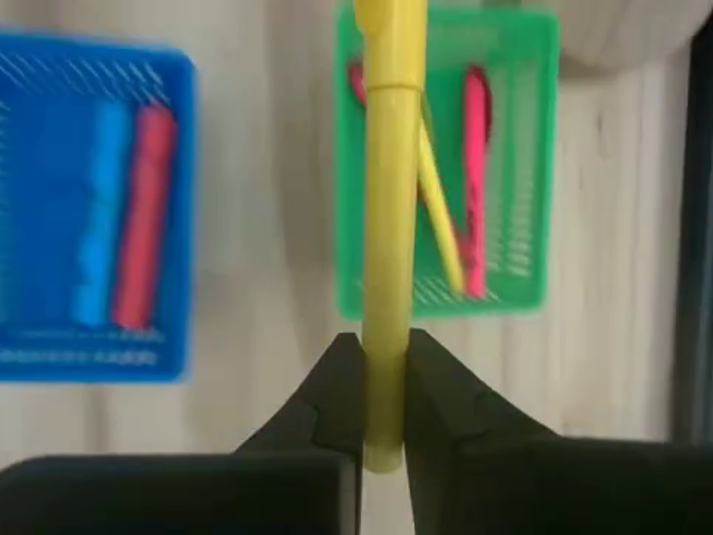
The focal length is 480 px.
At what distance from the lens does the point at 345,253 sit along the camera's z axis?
9.47 inches

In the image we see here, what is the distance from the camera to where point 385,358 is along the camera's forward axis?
0.09 metres

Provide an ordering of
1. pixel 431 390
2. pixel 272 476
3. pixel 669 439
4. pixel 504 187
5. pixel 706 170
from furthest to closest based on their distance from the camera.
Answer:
pixel 669 439 > pixel 706 170 > pixel 504 187 > pixel 431 390 > pixel 272 476

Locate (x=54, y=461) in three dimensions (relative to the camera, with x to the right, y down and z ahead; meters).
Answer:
(-0.022, 0.014, 0.033)

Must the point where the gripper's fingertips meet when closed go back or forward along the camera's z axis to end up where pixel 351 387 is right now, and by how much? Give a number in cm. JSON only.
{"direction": "back", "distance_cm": 3.3}

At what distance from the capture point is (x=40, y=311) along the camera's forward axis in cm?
25.5

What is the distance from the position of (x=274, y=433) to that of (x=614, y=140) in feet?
1.10

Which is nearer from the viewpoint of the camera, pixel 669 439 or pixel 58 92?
pixel 58 92

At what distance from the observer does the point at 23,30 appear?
0.24 m

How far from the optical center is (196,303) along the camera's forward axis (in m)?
0.28

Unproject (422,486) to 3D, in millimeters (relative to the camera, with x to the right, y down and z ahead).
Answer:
(10, 34, 75)

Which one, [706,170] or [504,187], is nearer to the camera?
[504,187]

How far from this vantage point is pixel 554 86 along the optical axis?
24.9 centimetres

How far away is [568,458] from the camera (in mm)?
40

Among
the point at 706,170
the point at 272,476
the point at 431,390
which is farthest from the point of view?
the point at 706,170

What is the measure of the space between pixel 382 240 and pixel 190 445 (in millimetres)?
256

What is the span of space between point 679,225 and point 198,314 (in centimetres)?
32.8

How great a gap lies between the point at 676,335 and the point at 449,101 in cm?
23.5

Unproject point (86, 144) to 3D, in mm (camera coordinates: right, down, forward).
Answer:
(-146, -66, 251)

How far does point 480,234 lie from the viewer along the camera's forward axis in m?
0.27

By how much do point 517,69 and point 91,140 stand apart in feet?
0.78

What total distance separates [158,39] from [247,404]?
0.715 ft

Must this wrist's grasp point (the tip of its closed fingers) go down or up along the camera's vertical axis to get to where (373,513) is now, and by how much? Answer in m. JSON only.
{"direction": "down", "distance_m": 0.148}

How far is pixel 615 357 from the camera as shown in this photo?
0.35 meters

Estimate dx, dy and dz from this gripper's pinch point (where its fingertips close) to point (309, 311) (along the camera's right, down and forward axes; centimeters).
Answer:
(-3.3, 0.8, 18.7)

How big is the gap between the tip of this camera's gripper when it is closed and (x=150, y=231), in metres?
0.19

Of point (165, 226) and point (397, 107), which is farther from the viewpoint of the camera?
point (165, 226)
